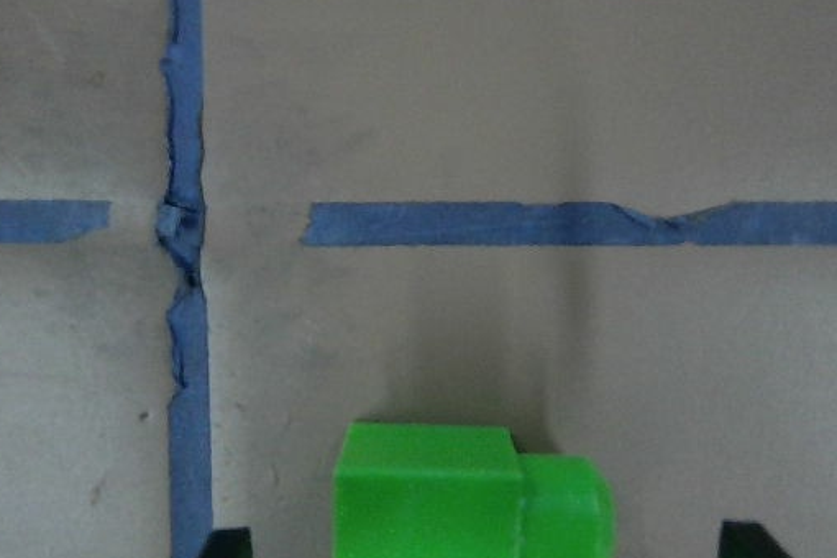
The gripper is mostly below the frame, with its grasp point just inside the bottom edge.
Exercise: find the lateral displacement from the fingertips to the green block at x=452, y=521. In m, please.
left 0.006
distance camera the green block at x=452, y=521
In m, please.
0.150
